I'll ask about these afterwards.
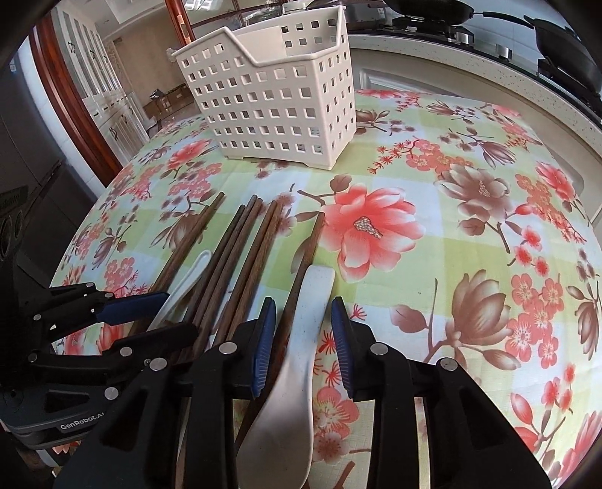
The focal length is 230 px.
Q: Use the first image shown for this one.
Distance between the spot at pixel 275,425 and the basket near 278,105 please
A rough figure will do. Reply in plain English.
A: As the crow flies, the spot at pixel 275,425 to the basket near 278,105 is 22cm.
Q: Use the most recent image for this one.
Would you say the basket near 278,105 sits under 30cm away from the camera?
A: Yes.
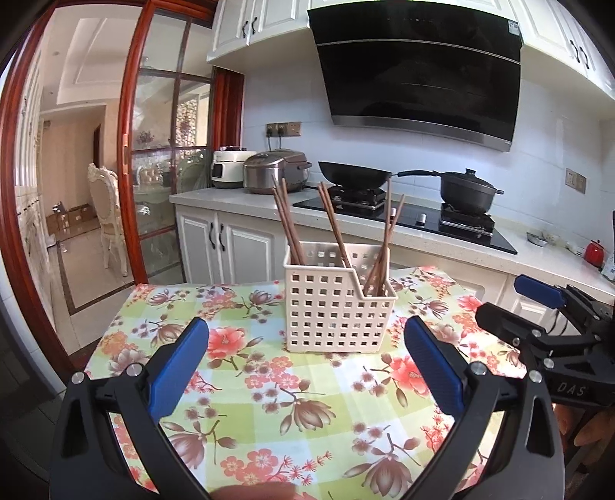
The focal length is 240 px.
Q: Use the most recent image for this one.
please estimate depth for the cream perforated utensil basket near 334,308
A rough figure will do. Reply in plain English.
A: The distance from the camera to the cream perforated utensil basket near 334,308 is 30cm.
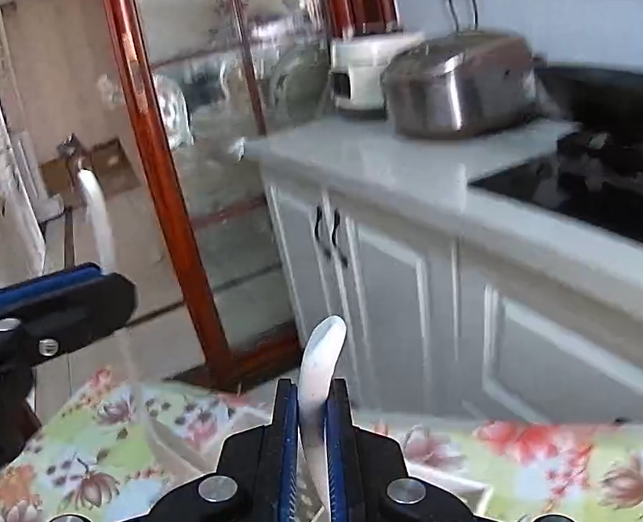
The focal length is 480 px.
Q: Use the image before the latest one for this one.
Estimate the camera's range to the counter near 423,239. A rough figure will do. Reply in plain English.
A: The counter near 423,239 has a depth from the camera of 59cm.
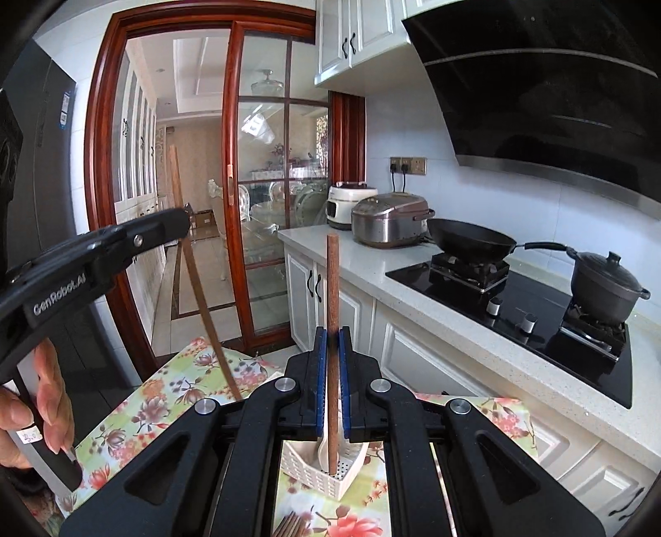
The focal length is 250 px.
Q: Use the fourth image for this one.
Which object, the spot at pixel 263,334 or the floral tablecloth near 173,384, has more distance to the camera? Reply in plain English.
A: Given the spot at pixel 263,334 and the floral tablecloth near 173,384, the farther one from the lens is the spot at pixel 263,334.
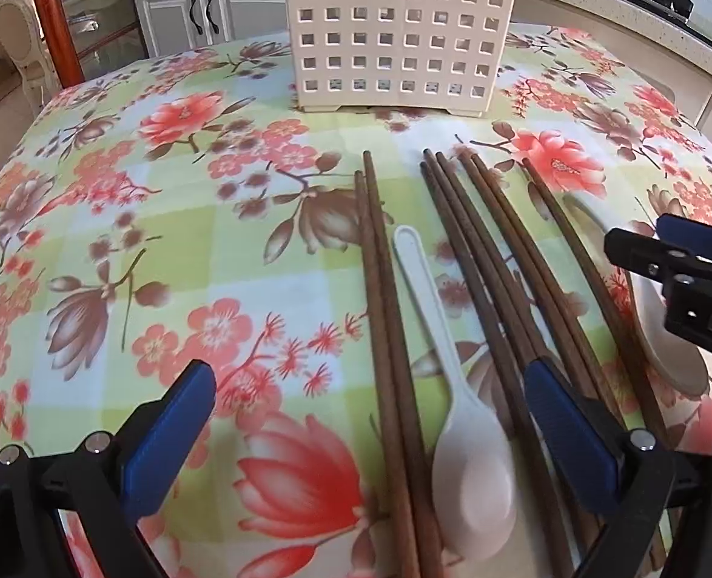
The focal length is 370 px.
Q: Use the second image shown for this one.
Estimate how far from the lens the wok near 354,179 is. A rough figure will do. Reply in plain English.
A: The distance from the camera to the wok near 354,179 comes out to 84cm.
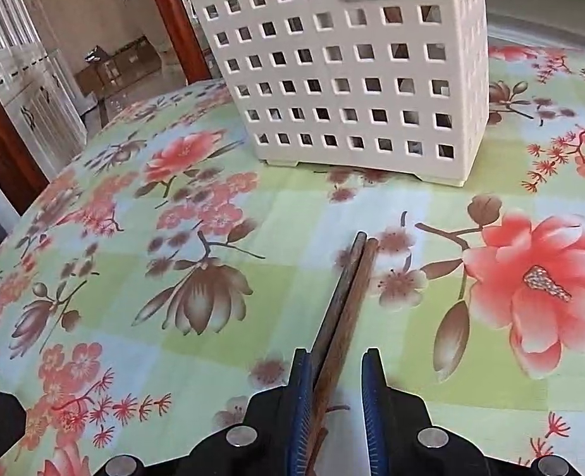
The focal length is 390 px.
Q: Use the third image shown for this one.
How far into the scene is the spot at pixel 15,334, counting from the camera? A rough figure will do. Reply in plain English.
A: The range from the camera to the spot at pixel 15,334 is 10cm.
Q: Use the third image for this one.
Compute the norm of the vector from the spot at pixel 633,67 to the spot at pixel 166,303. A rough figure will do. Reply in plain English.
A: In the real scene, the spot at pixel 633,67 and the spot at pixel 166,303 are separated by 214cm, point to point.
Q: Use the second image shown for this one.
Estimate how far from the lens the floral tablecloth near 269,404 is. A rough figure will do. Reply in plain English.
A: The distance from the camera to the floral tablecloth near 269,404 comes out to 25cm.
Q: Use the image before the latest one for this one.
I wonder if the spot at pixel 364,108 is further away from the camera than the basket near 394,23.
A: Yes.
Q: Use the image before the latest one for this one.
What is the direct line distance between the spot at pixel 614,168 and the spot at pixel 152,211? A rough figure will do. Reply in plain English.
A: The actual distance between the spot at pixel 614,168 and the spot at pixel 152,211 is close to 32cm.
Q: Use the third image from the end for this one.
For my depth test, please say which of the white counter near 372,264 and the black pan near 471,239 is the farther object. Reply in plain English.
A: Of the white counter near 372,264 and the black pan near 471,239, the one sitting further away is the white counter.
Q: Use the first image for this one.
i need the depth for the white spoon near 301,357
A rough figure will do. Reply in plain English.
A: The white spoon near 301,357 is at a depth of 11cm.
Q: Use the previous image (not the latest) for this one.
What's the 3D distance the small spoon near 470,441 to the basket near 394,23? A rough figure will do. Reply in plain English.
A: The small spoon near 470,441 and the basket near 394,23 are 23cm apart.
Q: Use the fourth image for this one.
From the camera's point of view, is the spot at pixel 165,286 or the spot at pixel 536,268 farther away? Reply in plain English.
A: Out of the spot at pixel 536,268 and the spot at pixel 165,286, the one further from the camera is the spot at pixel 165,286.
